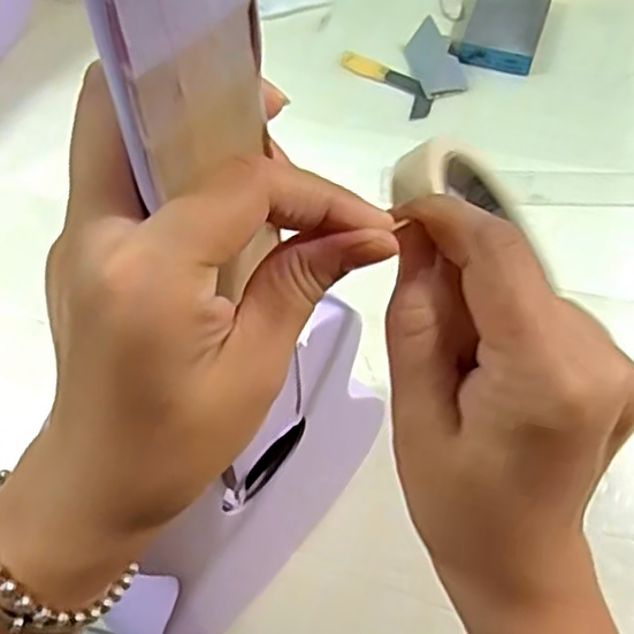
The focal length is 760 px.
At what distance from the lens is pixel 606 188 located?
664 millimetres

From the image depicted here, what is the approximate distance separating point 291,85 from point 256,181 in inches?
21.83

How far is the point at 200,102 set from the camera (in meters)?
0.17

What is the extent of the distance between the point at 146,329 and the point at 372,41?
0.64m

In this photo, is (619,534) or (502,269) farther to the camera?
(619,534)

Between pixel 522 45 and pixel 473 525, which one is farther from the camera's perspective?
pixel 522 45

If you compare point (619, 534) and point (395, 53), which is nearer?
point (619, 534)

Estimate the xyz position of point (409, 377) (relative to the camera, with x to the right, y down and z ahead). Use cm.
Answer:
(2.6, 1.7, 21.1)

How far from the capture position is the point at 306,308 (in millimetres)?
208

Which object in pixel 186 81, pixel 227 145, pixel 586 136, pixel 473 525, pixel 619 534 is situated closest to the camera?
pixel 186 81

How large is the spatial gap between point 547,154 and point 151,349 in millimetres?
578

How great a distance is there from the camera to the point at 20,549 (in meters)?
0.22

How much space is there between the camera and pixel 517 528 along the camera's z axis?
0.21 metres

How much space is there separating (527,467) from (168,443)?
0.311ft

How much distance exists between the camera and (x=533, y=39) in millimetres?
728

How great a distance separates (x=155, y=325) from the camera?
0.583 feet

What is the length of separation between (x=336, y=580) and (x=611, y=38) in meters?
0.58

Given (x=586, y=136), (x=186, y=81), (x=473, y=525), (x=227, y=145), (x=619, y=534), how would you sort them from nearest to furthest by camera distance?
(x=186, y=81), (x=227, y=145), (x=473, y=525), (x=619, y=534), (x=586, y=136)

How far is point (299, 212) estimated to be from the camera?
7.62 inches

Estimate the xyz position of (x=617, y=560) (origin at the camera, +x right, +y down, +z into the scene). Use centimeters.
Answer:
(20.7, 16.8, 52.3)

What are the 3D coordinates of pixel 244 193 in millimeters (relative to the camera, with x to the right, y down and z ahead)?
(-18, -30, 185)

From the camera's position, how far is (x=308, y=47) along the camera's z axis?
73.9 centimetres

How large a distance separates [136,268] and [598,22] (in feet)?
2.38
